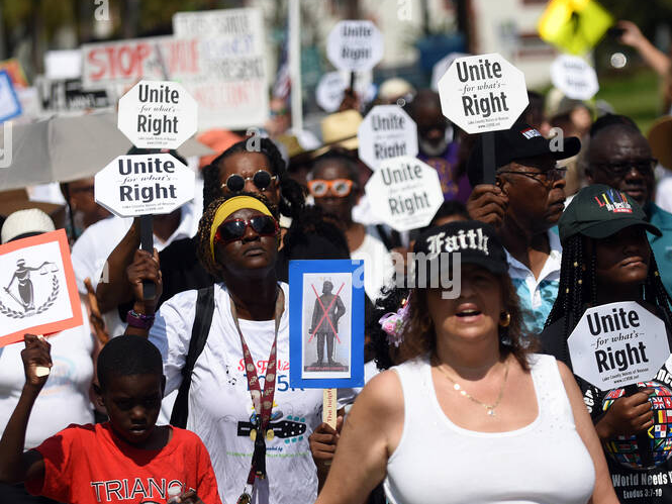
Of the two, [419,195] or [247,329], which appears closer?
[247,329]

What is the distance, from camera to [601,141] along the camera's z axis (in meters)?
6.03

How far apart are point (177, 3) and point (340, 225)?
39.4 m

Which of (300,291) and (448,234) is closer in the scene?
(448,234)

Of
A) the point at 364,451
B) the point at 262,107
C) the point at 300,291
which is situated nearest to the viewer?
the point at 364,451

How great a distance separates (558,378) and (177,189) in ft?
6.32

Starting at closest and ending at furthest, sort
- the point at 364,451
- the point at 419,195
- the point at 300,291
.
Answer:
the point at 364,451
the point at 300,291
the point at 419,195

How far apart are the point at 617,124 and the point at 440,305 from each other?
7.89ft

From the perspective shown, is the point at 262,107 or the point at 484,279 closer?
the point at 484,279

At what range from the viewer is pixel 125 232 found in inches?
254

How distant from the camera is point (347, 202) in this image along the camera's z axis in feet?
23.2

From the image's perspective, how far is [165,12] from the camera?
46295 millimetres

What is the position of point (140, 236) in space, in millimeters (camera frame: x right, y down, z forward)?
(-714, -54, 5675)

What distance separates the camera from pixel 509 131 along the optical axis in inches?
221

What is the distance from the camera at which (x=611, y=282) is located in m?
4.61

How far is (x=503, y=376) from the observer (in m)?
3.99

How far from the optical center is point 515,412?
391 centimetres

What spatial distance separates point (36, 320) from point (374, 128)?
10.4ft

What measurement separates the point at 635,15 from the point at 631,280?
153 ft

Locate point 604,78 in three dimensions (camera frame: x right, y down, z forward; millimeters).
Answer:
(10519, -6802, 60002)

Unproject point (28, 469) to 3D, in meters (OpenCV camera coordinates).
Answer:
(-0.95, 0.67, 4.77)

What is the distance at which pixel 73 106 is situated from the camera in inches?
415

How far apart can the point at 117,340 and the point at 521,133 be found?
5.63 ft
